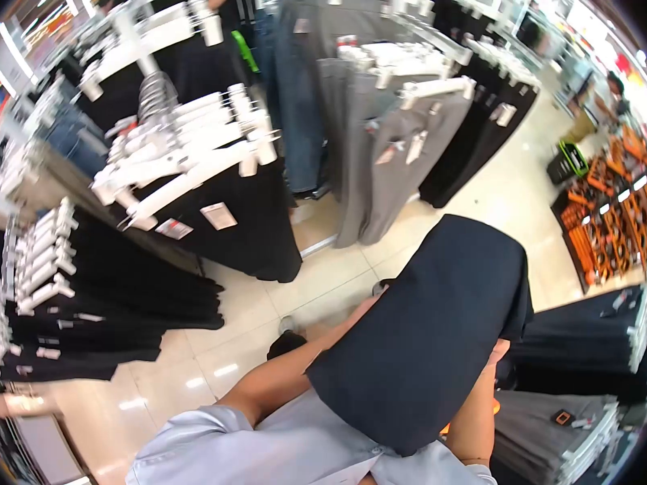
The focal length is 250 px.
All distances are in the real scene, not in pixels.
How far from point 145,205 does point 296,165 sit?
896 mm

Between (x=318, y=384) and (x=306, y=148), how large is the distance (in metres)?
1.004

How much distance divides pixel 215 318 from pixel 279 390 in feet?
3.643

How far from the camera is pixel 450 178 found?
1240 mm

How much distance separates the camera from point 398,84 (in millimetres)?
424

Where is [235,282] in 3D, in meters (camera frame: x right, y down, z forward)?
(-0.513, 0.236, 1.382)

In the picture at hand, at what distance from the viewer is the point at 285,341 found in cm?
77.1

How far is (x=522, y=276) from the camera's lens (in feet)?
0.661

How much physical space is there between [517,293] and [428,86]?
1.390 feet

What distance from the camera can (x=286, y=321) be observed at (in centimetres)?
130.8

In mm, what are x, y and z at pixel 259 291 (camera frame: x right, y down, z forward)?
(-368, 280, 1379)

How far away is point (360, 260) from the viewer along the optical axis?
1480 mm

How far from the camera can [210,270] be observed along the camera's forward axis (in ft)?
4.657

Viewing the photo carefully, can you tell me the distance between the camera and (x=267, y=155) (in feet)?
1.222

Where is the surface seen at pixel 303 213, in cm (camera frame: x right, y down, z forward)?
(-12.1, -17.2, 147.9)

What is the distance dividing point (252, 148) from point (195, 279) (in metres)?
1.160

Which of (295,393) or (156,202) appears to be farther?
(295,393)

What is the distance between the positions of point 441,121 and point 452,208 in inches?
47.88

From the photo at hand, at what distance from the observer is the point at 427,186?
136.8cm
